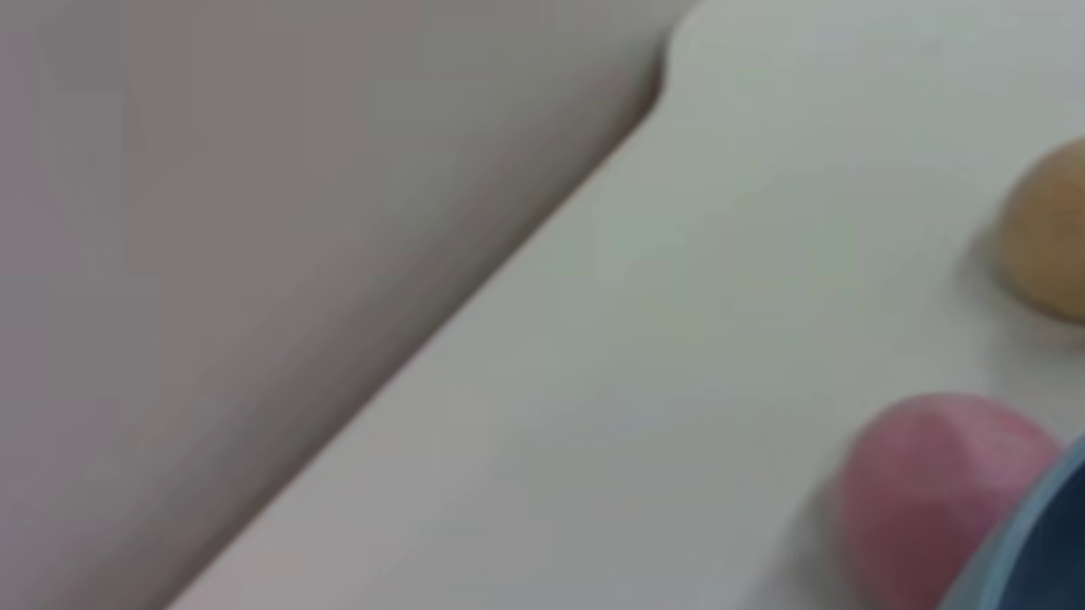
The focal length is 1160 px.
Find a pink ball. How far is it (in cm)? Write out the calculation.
Pixel: (940, 469)
Edge pixels: (854, 578), (993, 402)
Size in pixels = √((993 − 854)² + (578 − 402)²) = 224 px
Real size ≈ 6.0 cm
Distance from the camera = focal length × real size ÷ size in pixels = 1160 × 6.0 ÷ 224 = 31.1 cm
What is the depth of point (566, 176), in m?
0.471
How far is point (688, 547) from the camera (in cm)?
33.7
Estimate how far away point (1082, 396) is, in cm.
35.5
